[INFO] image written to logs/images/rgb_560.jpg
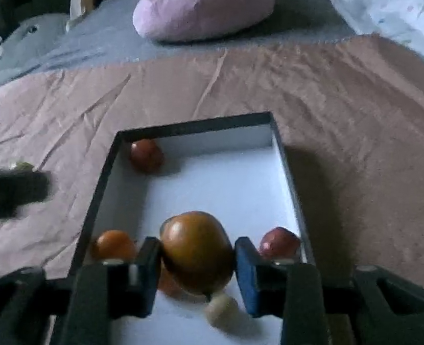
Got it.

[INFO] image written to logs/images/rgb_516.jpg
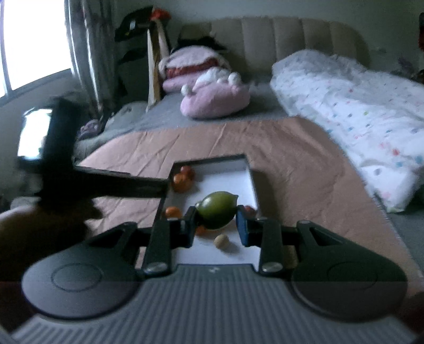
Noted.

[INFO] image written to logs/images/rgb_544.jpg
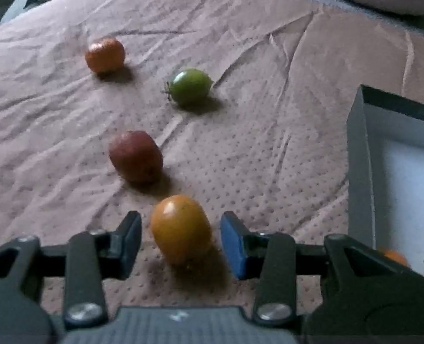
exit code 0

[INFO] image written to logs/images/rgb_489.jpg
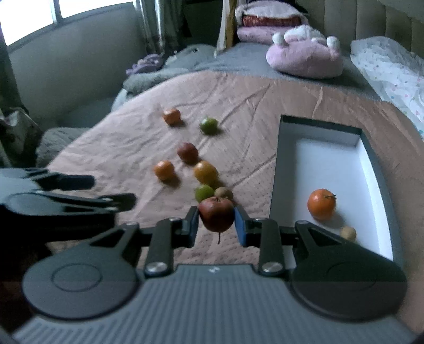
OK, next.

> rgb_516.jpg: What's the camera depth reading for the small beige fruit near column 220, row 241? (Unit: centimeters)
28.6
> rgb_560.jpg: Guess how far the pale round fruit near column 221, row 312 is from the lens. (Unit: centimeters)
24.8
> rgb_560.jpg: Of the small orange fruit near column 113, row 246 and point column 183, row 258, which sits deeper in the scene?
small orange fruit near column 113, row 246
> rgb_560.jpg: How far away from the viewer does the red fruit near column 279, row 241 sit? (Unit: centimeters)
28.4
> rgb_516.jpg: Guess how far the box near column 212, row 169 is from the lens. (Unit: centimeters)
47.6
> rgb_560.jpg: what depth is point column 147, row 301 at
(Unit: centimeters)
9.9
